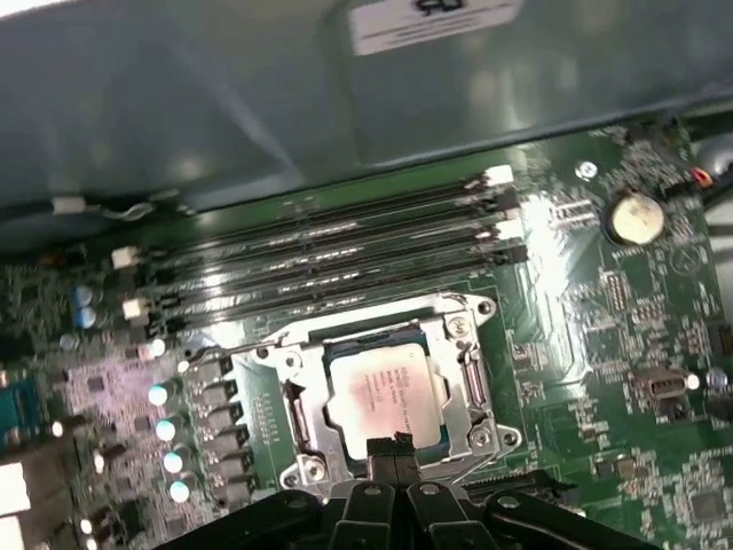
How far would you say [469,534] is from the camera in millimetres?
86

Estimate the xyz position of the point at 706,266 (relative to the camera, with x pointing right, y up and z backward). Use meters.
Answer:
(0.140, 0.005, -0.185)

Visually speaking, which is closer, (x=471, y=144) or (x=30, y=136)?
(x=30, y=136)

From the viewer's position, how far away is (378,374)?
0.596 ft

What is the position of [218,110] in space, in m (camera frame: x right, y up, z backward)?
(-0.032, 0.038, -0.101)

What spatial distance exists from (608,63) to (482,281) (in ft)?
0.297

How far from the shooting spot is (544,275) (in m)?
0.187

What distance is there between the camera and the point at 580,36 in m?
0.098

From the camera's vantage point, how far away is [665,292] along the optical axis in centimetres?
18.5

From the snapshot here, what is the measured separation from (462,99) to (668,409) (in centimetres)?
15.6

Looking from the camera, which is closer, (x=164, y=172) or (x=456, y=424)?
(x=164, y=172)

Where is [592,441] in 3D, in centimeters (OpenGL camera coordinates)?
(9.5, -6.7, -18.8)

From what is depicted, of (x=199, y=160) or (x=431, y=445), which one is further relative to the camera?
(x=431, y=445)

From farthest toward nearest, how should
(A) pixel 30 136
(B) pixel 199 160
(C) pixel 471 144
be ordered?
(C) pixel 471 144
(B) pixel 199 160
(A) pixel 30 136

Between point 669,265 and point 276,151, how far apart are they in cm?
16.3

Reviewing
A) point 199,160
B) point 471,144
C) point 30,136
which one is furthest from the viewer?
point 471,144

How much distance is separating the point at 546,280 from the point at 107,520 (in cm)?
20.9

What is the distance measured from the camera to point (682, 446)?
187 mm

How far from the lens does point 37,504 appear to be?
174 millimetres

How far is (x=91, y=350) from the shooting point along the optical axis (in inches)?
7.65

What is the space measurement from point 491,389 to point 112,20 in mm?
174

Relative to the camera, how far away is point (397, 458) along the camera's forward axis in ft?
0.457

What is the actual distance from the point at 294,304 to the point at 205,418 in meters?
0.062
